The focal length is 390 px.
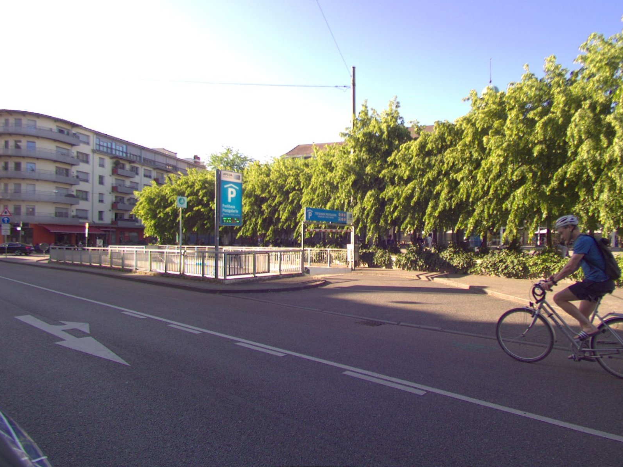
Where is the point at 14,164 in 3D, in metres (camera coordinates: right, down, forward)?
(-39.52, -8.92, 52.16)

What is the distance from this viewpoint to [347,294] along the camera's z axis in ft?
37.9

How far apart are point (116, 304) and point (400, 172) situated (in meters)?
13.2

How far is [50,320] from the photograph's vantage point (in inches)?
290

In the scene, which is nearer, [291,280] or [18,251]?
[291,280]

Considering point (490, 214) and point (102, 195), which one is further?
point (102, 195)

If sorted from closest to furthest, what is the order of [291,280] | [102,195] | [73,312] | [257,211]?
[73,312] → [291,280] → [257,211] → [102,195]

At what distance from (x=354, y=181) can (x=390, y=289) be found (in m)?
8.57

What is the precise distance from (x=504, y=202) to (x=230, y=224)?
10.2 m

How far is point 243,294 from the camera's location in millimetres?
11896

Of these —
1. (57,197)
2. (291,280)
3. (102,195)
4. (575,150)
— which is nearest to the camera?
(575,150)

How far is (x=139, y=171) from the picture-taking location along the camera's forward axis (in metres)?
70.9

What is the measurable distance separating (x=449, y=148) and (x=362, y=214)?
594cm

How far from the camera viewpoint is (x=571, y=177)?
39.6 ft

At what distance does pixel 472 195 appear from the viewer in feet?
48.0

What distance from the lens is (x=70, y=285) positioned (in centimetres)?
1408

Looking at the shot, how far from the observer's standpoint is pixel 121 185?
67148 mm

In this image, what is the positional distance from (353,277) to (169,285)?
7963 mm

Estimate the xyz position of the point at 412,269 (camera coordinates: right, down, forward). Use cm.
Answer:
(473, 165, 1801)

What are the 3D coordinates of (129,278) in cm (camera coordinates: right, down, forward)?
(-742, 179, 1592)

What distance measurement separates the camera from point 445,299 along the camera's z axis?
10428 mm

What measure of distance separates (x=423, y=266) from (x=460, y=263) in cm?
186

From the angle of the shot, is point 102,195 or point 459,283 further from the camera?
point 102,195
